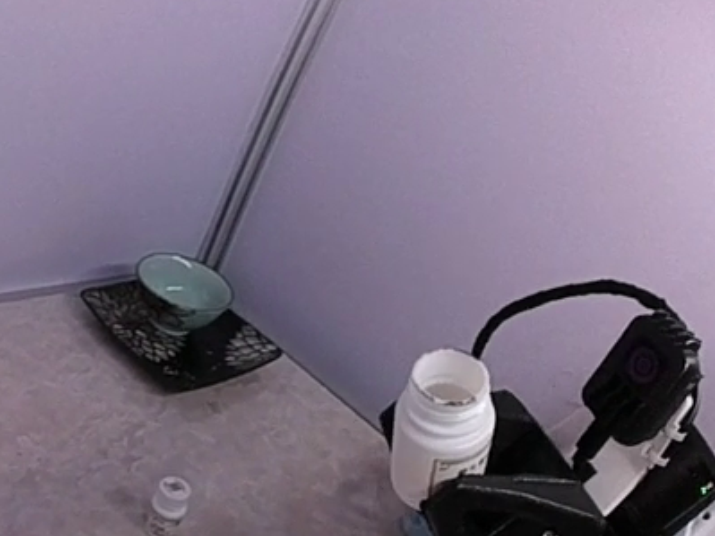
Scanned at equal distance, which of the green bowl near (x=189, y=293) or the white pill bottle near (x=443, y=414) would fill fewer pixels of a time-of-flight sensor's image?
the white pill bottle
Claim one says the white pill bottle near (x=443, y=414) is the smaller object; claim two says the green bowl near (x=189, y=293) is the smaller object. Which is wrong, claim two or claim one?
claim two
